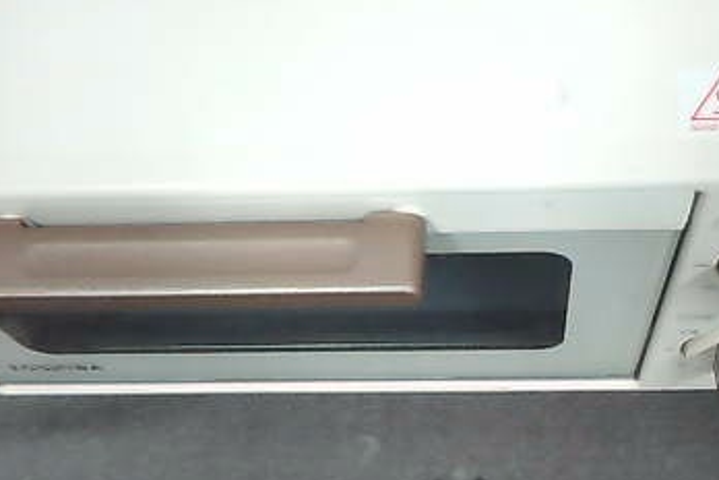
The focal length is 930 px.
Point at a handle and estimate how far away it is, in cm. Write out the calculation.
Location: (319, 263)
Edges: (192, 225), (193, 308)
Apparent size = √((193 - 192)² + (308 - 225)²) = 83 px
Real size ≈ 2.4 cm
Distance from the camera = focal length · real size / apparent size = 930 · 2.4 / 83 = 26.9 cm
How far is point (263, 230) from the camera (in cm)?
27.0
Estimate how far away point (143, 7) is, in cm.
28.0
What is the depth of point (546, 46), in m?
0.270
